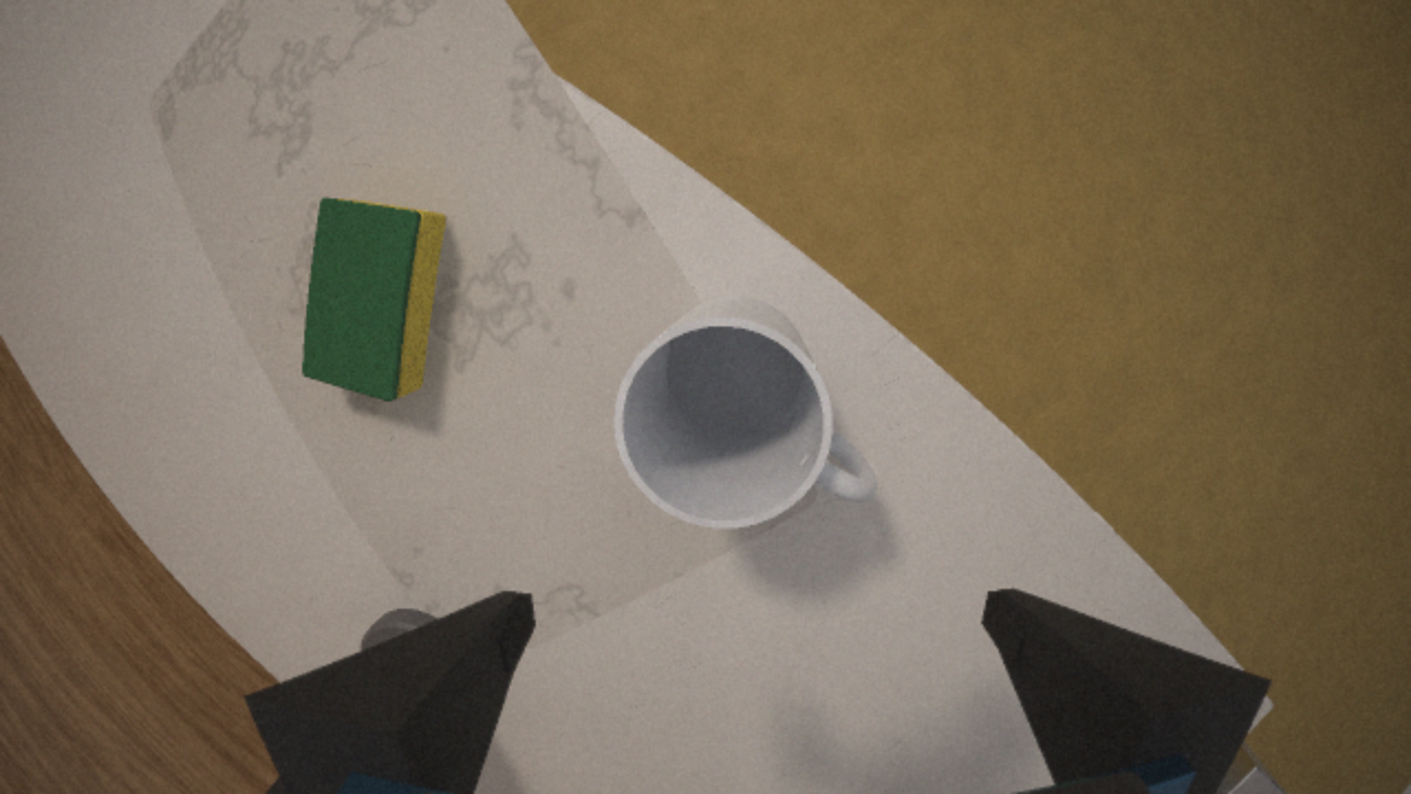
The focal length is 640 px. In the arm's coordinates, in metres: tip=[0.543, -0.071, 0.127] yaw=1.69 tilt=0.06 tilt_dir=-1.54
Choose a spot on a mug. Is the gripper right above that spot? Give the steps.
Mug: at (733, 420)
Where the gripper would land: (762, 406)
Gap right in the image ≈ -0.015 m
Gap up in the image ≈ -0.007 m
Image right, in the arm's axes = (cos(yaw), sin(yaw)) = (cos(1.69), sin(1.69)) = (-0.119, 0.993)
Image up, in the arm's axes = (-sin(yaw), cos(yaw)) = (-0.993, -0.119)
Move = gap right × image right + gap up × image up = -0.015 × (-0.119, 0.993) + (-0.007) × (-0.993, -0.119) = (0.009, -0.014) m
Target = tip + move = (0.543, -0.071) + (0.009, -0.014) = (0.552, -0.085) m
Distance to move = √(0.009² + (-0.014)²) = 0.017 m
Lined up (within 0.02 m)? 0.017 < 0.02, so yes
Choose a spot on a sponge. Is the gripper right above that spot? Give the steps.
Sponge: at (371, 296)
Where the gripper would land: (762, 406)
Gap right in the image ≈ -0.202 m
Gap up in the image ≈ 0.061 m
Image right, in the arm's axes = (cos(yaw), sin(yaw)) = (cos(1.69), sin(1.69)) = (-0.119, 0.993)
Image up, in the arm's axes = (-sin(yaw), cos(yaw)) = (-0.993, -0.119)
Move = gap right × image right + gap up × image up = -0.202 × (-0.119, 0.993) + 0.061 × (-0.993, -0.119) = (-0.037, -0.208) m
Target = tip + move = (0.543, -0.071) + (-0.037, -0.208) = (0.506, -0.279) m
Distance to move = √((-0.037)² + (-0.208)²) = 0.211 m
Lined up (within 0.02 m)? 0.211 ≥ 0.02, so no
